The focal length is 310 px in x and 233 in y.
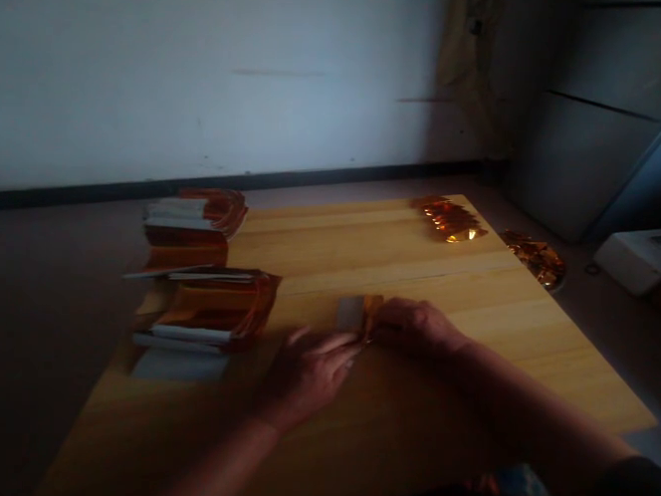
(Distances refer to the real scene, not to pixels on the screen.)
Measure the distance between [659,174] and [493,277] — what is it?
94.9cm

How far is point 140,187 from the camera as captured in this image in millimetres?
1878

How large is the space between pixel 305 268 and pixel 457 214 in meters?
0.348

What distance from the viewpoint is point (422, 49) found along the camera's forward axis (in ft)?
3.801

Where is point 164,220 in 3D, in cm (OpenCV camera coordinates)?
(-26.1, -6.7, 60.0)

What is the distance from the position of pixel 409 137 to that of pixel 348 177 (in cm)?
51.3

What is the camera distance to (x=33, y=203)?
1.944 meters

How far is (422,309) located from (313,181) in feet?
5.282

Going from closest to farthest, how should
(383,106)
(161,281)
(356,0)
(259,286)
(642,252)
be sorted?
(259,286), (161,281), (642,252), (356,0), (383,106)

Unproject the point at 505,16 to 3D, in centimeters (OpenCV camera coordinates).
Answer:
(66.0, -120.8, 95.5)

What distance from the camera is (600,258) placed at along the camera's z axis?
3.510ft

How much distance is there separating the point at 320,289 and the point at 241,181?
4.531ft

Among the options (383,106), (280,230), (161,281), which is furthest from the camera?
(383,106)

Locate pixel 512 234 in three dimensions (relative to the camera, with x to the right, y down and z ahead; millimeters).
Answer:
(742, -64, 1160)

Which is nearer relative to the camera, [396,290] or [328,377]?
[328,377]

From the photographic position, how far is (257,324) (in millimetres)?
489

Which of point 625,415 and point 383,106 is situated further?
point 383,106

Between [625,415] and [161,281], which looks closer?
[625,415]

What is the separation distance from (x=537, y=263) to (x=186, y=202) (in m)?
1.056

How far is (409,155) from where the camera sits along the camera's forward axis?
63.67 inches

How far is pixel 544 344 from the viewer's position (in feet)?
1.291

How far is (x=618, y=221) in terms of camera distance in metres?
0.997

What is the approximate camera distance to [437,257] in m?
0.546
